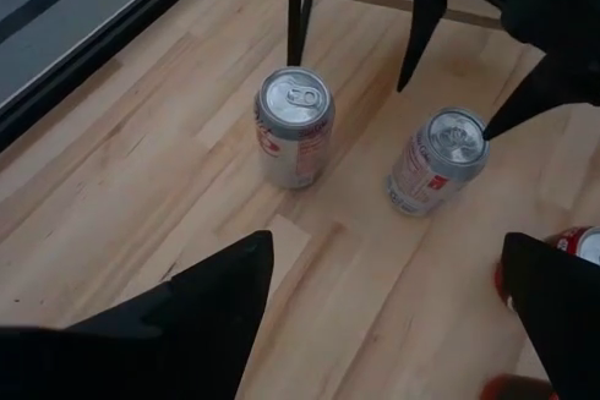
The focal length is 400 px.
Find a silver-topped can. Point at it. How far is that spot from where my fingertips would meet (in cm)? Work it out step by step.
Where the fingertips would meet: at (392, 252), depth ≈ 11.0 cm
Silver-topped can: at (438, 160), depth ≈ 30.8 cm
Forward = object depth - fingertip depth = 30.8 - 11.0 = 19.8 cm
Right of the fingertips ≈ 5.5 cm
Down from the fingertips ≈ -3.7 cm
Total distance = √(forward² + right² + down²) = √(19.8² + 5.5² + (-3.7)²) = 20.9 cm
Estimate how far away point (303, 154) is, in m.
0.330
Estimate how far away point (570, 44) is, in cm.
17.9
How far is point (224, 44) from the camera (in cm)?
46.0
